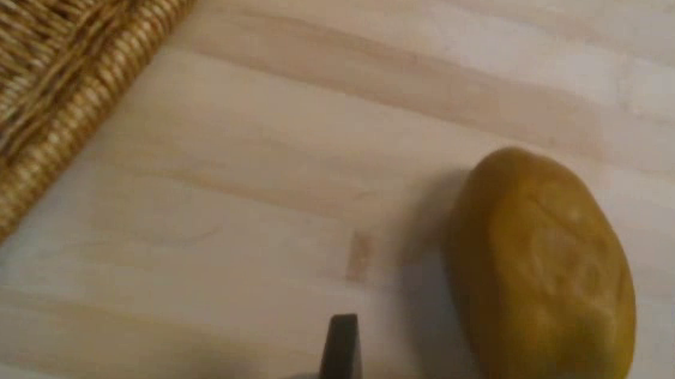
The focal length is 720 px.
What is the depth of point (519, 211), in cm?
22.3
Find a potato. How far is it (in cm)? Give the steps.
Location: (546, 280)
Edges: (458, 312), (626, 258)
Size in the image = √((626 − 458)² + (312 − 258)²) = 176 px
True size ≈ 5.6 cm
Depth = focal length × true size ÷ size in the image = 720 × 5.6 ÷ 176 = 22.9 cm
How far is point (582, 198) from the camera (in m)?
0.228
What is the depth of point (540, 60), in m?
0.291
